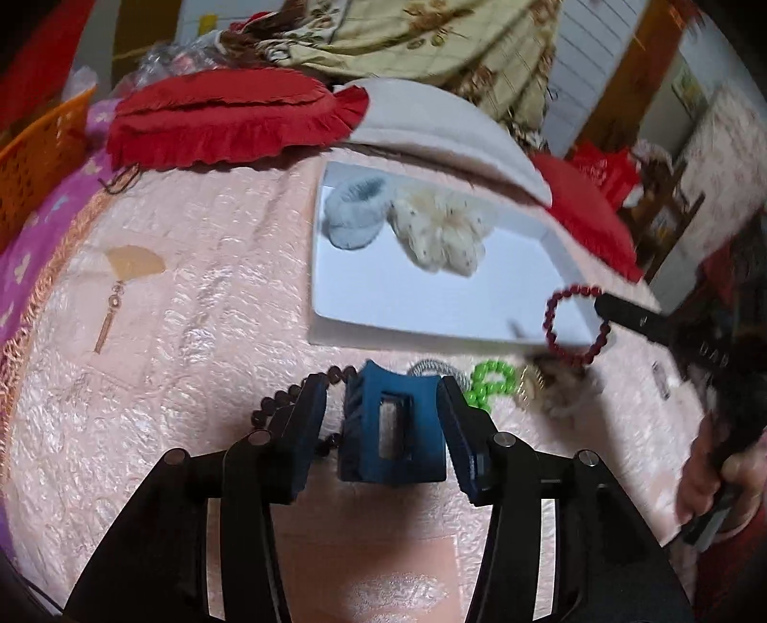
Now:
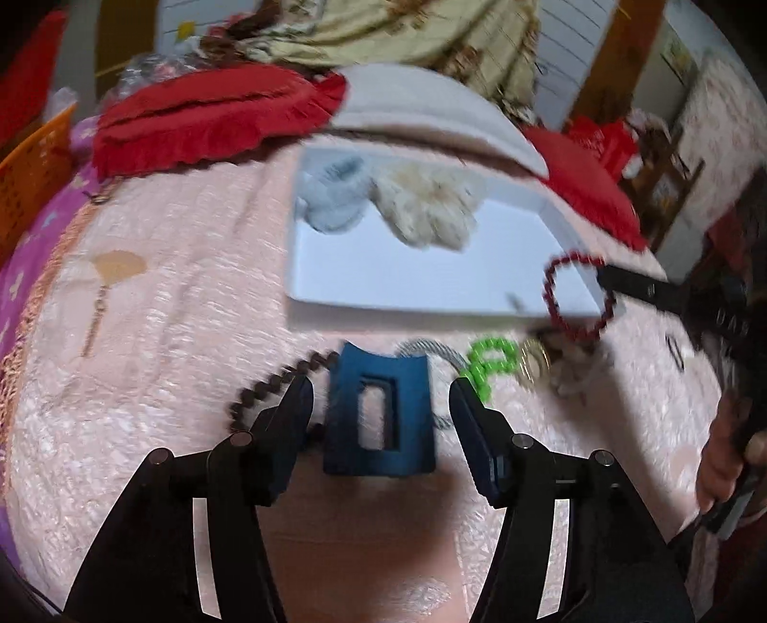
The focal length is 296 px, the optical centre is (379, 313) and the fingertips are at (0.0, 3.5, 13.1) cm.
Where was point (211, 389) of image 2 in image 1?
[231, 395]
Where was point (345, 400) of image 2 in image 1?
[368, 415]
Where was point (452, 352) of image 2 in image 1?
[457, 373]
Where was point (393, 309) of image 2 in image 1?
[407, 330]
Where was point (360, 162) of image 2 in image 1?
[382, 183]
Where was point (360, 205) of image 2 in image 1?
[379, 226]
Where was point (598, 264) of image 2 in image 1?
[595, 293]
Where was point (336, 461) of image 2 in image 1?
[353, 469]
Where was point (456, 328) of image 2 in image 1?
[462, 351]
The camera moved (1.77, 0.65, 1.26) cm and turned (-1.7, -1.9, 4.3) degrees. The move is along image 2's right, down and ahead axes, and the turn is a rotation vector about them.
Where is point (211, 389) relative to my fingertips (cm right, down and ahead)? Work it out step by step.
Match in image 1: (231, 395)
Lens distortion: too large to triangulate
Depth ≈ 14.1 cm
Right of the camera ≈ -9.3 cm
Down from the camera ≈ 4.2 cm
From the fingertips = (right, down, depth) - fingertips = (-9.3, 4.2, 14.1) - (0.0, 3.5, 13.1) = (-9.3, 0.7, 1.0) cm
Would closing now pinch that exact spot? no
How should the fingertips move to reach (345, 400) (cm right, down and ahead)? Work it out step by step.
Match in image 1: (368, 415)
Lens distortion: small
With the camera's turn undone = (368, 415) rotated by (1.7, 1.9, -4.3) degrees = (385, 405)
Shift in x = 385 - 345 = 40 px
Pixels from centre = 385 - 379 = 6 px
Depth = (focal length · move right - pixels from centre · move ahead) / shift = (296 · 1.77 - 6 · 1.26) / 40 = (523.92 - 7.56) / 40 = 516.36 / 40 = 12.9 cm
Right of the camera = (x - centre x) · depth / focal length = (345 - 379) · 12.9 / 296 = -1.5 cm
Down from the camera = (y - centre y) · depth / focal length = (400 - 313) · 12.9 / 296 = 3.8 cm
From the fingertips = (right, down, depth) - fingertips = (-1.5, 3.8, 12.9) - (0.0, 3.5, 13.1) = (-1.5, 0.3, -0.2) cm
Would closing now pinch that exact spot? yes
